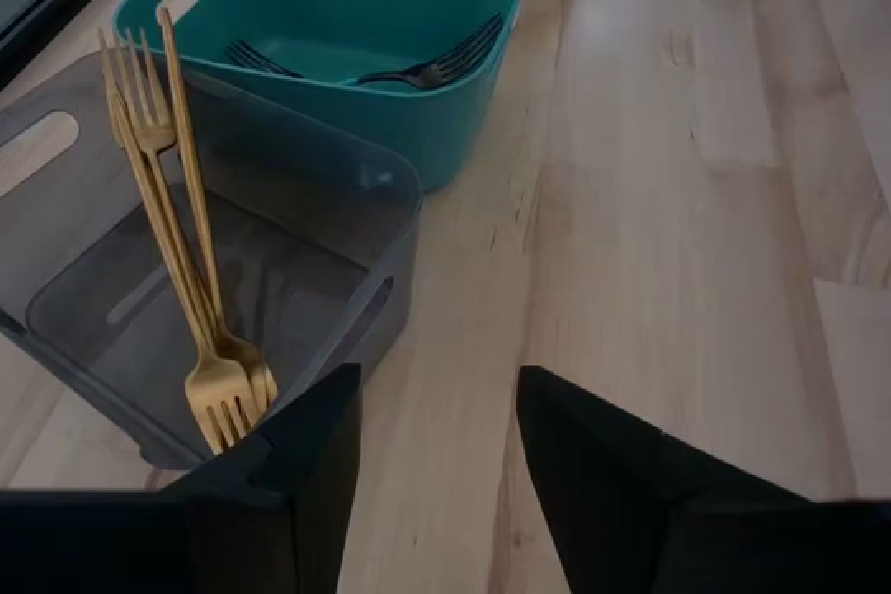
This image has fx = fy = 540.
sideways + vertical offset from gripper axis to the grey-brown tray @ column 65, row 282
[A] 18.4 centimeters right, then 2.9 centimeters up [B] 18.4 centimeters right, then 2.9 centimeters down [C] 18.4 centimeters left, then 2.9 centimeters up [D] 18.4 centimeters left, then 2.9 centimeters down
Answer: D
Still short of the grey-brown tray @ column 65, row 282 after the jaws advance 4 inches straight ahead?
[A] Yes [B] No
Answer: A
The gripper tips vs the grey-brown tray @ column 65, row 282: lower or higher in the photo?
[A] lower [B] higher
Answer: A
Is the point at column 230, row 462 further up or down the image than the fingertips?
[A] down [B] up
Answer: A
